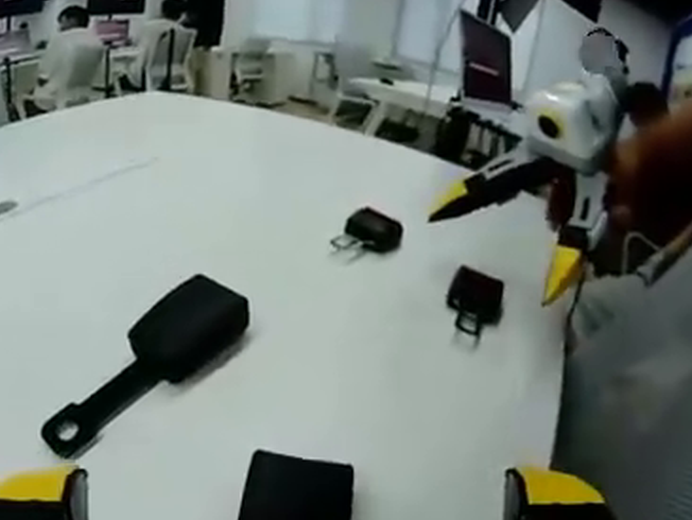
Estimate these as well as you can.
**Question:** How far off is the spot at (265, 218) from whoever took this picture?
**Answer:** 41.4 centimetres.

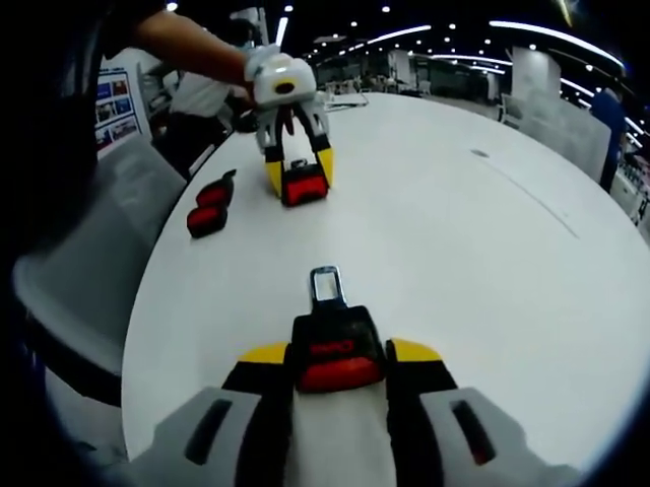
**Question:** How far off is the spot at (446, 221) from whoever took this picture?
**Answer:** 19.9 centimetres.

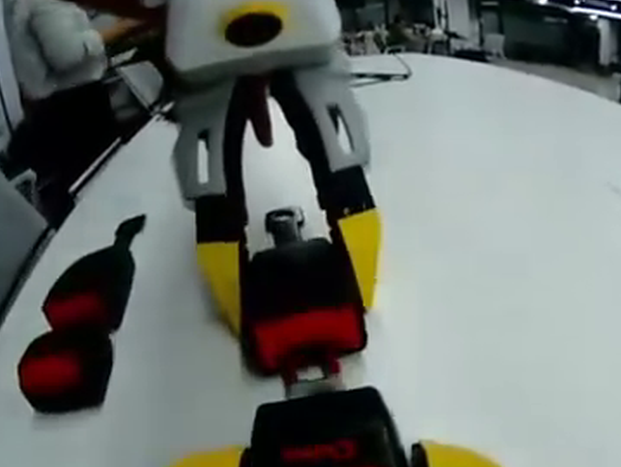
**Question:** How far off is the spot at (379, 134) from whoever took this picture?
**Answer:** 44.5 centimetres.

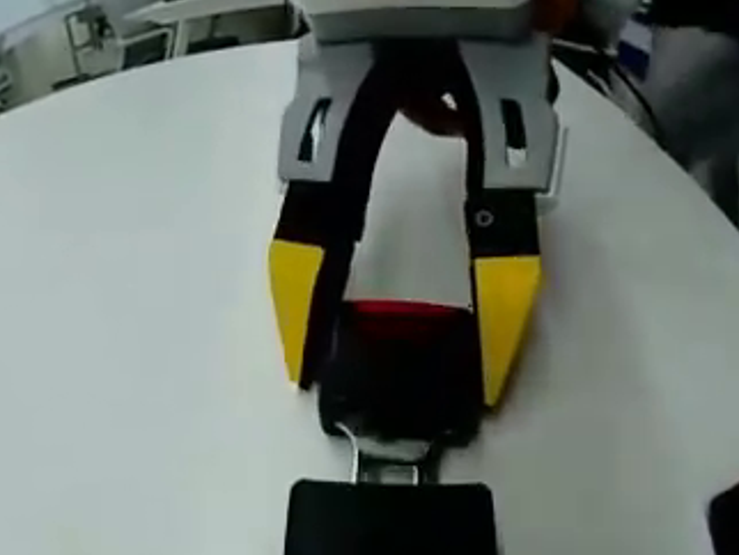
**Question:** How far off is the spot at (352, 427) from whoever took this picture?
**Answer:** 13.8 centimetres.

